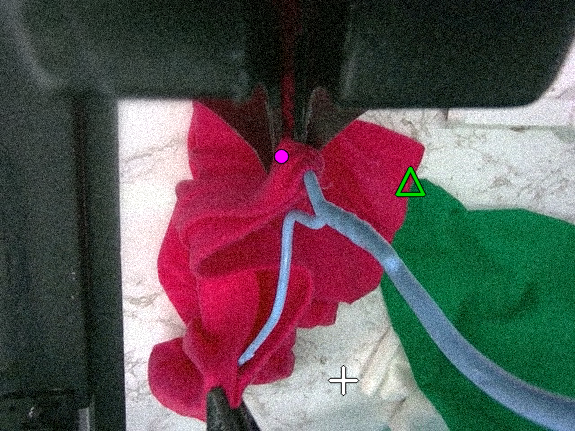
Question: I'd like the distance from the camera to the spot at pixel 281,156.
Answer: 4.3 inches

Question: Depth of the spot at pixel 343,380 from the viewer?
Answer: 17.7 inches

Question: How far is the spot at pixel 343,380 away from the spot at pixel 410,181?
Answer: 10.4 inches

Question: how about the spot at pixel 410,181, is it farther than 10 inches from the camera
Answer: yep

